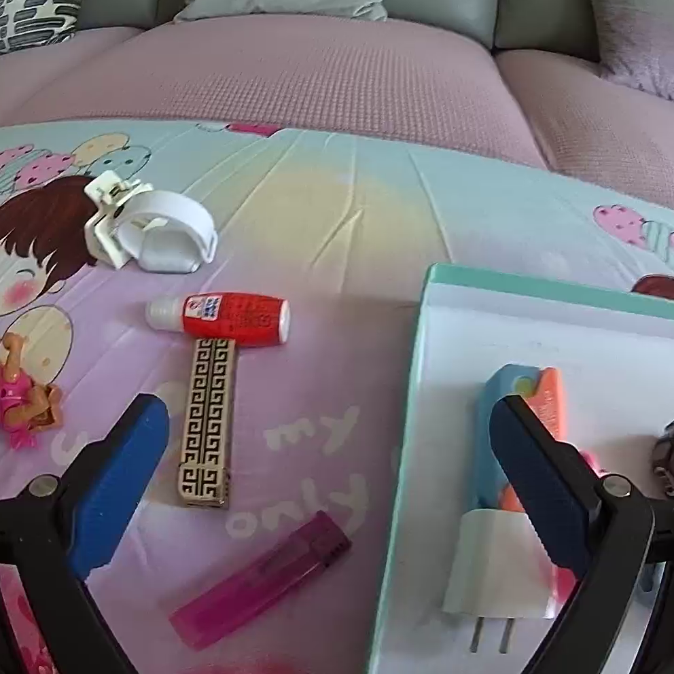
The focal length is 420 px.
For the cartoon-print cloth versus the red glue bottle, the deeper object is the cartoon-print cloth.
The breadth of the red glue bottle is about two centimetres.
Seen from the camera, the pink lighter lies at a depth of thirteen centimetres.
